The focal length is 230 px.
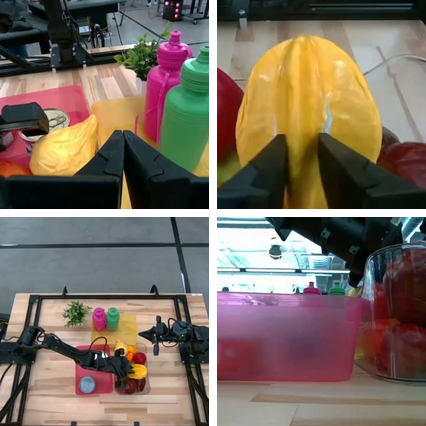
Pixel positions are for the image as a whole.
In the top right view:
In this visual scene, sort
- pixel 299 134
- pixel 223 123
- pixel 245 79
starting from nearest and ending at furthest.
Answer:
1. pixel 299 134
2. pixel 223 123
3. pixel 245 79

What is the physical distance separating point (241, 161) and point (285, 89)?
0.041 metres

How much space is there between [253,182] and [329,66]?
67 mm

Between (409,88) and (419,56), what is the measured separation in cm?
7.3

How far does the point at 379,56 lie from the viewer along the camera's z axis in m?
0.340

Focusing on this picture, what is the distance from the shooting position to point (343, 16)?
1.265 feet

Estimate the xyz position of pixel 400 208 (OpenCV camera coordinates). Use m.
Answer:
(0.016, 0.021, 0.048)

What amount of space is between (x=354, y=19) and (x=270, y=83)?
32.8cm

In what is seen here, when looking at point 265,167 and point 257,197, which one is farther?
point 265,167

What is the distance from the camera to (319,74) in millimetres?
105

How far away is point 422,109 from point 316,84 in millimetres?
220

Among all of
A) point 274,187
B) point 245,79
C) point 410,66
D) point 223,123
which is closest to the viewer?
point 274,187

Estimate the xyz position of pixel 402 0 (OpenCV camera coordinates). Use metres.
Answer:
(0.138, -0.181, 0.416)

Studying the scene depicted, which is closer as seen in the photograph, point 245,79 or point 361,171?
point 361,171

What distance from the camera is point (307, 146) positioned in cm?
9.7

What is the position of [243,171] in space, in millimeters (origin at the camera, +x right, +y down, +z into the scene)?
(-24, 21, 66)

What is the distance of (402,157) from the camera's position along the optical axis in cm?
12.3

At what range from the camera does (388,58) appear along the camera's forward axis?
0.339m

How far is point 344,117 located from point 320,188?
33 mm

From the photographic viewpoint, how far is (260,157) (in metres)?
0.076

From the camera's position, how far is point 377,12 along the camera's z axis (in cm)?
39.3

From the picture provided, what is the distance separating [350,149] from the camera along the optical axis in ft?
0.292

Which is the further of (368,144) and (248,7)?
(248,7)
